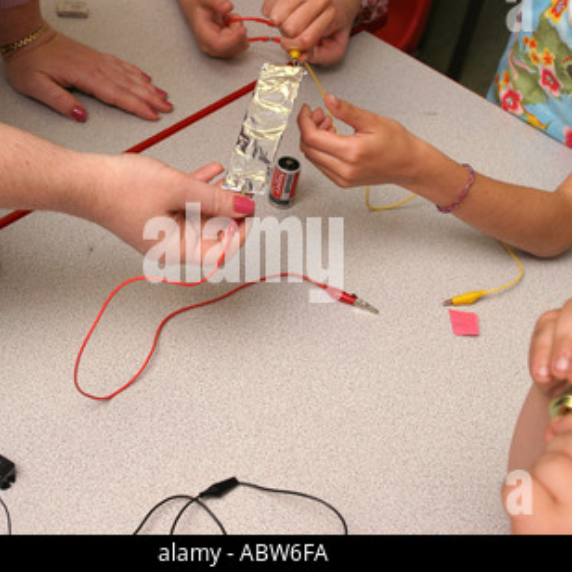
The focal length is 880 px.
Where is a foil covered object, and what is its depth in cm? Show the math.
Pixel: (262, 129)
Edge pixels: (240, 192), (286, 65)
Size in pixels = sqrt((286 - 240)^2 + (192 - 65)^2) = 135 px
Physical size ≈ 12.7 cm
Distance = focal length * physical size / size in pixels = 880 * 12.7 / 135 = 82.8 cm
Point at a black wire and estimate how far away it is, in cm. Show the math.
Pixel: (216, 519)
Edge pixels: (145, 515), (333, 506)
Size in pixels = sqrt((333 - 145)^2 + (515 - 506)^2) = 188 px
Physical size ≈ 14.3 cm
Distance = focal length * physical size / size in pixels = 880 * 14.3 / 188 = 66.9 cm
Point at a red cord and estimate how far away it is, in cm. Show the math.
Pixel: (186, 309)
Edge pixels: (75, 361), (305, 275)
Size in pixels = sqrt((305 - 75)^2 + (361 - 275)^2) = 246 px
Physical size ≈ 22.1 cm
Distance = focal length * physical size / size in pixels = 880 * 22.1 / 246 = 79.1 cm
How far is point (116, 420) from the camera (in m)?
0.70
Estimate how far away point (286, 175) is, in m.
0.83
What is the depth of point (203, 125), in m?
0.93
